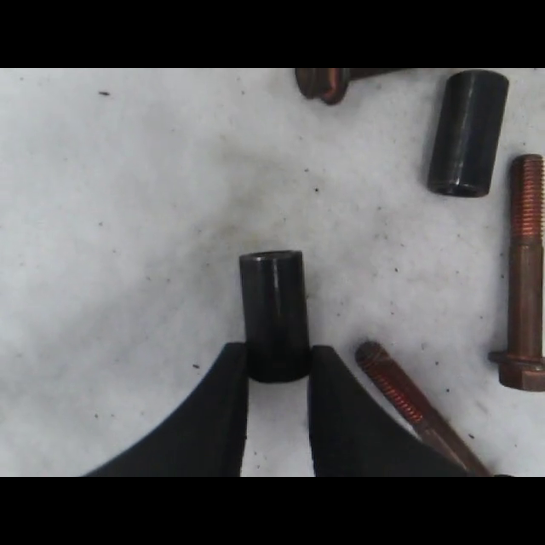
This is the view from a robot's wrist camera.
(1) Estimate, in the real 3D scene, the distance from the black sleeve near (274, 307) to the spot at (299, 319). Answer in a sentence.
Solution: In the real scene, the black sleeve near (274, 307) and the spot at (299, 319) are separated by 0.8 centimeters, point to point.
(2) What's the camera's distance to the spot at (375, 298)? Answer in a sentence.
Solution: Seen from the camera, the spot at (375, 298) lies at a depth of 13.4 centimeters.
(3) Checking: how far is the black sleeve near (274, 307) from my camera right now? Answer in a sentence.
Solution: Along the camera's viewing axis, the black sleeve near (274, 307) is 10.9 centimeters out.
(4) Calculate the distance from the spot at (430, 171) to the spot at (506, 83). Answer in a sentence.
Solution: Taking depth into account, the spot at (430, 171) and the spot at (506, 83) are 3.2 centimeters apart.
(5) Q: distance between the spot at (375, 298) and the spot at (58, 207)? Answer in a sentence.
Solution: The distance of the spot at (375, 298) from the spot at (58, 207) is about 9.7 centimeters.
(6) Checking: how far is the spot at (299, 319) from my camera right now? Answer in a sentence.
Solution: The z-distance from the camera to the spot at (299, 319) is 11.2 centimeters.
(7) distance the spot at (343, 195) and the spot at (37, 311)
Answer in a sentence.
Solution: The Euclidean distance from the spot at (343, 195) to the spot at (37, 311) measures 9.4 centimeters.
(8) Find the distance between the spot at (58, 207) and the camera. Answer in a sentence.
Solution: Along the camera's viewing axis, the spot at (58, 207) is 11.7 centimeters out.
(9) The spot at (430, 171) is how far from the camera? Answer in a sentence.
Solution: In this image, the depth of the spot at (430, 171) is roughly 12.9 centimeters.
